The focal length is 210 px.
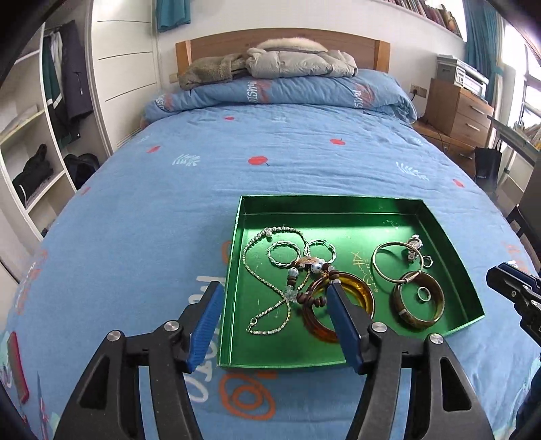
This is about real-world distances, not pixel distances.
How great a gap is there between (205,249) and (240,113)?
721mm

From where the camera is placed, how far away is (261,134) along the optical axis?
56.8cm

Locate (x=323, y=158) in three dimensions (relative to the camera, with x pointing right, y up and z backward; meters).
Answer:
(0.108, 0.161, -0.442)

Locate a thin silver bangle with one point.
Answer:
[394,259]

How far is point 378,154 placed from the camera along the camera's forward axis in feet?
1.608

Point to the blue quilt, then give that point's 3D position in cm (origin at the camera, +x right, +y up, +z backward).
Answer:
[270, 169], at (-0.9, 12.4, -40.8)

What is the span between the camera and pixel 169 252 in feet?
0.849

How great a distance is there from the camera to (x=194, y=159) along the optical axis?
17.95 inches

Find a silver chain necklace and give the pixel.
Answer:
[273,309]

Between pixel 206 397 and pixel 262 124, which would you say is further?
pixel 262 124

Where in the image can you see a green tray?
[338,216]

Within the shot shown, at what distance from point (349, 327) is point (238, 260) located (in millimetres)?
181

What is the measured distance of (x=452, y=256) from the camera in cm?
21.1

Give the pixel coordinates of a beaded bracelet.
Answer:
(312, 267)

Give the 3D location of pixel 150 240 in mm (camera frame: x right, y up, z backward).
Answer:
(-187, -15, -274)

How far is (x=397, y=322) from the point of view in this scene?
183 millimetres

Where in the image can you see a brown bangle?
(419, 299)

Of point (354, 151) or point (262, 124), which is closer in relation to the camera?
point (354, 151)

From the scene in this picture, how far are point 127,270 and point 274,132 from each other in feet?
1.754

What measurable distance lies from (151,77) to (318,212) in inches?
68.07

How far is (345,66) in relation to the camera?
2.636ft

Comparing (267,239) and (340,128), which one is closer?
(267,239)

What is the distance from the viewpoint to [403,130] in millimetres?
734
